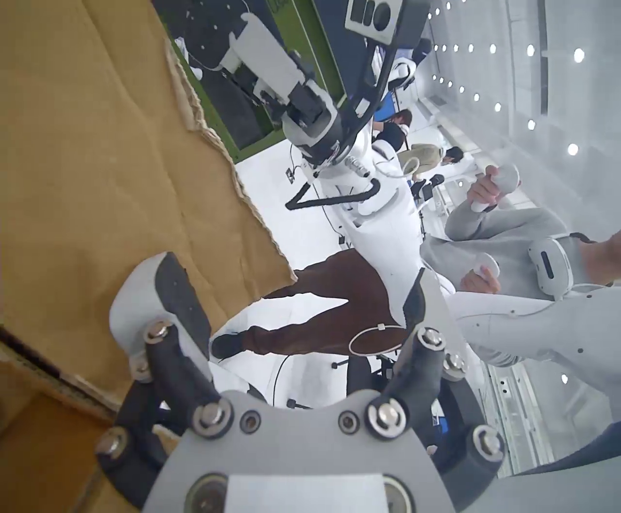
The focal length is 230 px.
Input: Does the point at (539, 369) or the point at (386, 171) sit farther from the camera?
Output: The point at (539, 369)
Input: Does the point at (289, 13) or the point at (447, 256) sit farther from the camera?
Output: The point at (447, 256)
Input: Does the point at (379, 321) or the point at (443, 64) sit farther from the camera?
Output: The point at (443, 64)
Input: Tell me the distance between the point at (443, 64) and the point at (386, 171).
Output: 762.5 cm
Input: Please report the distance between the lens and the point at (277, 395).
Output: 134.6 cm
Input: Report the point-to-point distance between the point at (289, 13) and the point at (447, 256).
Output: 75.5 cm
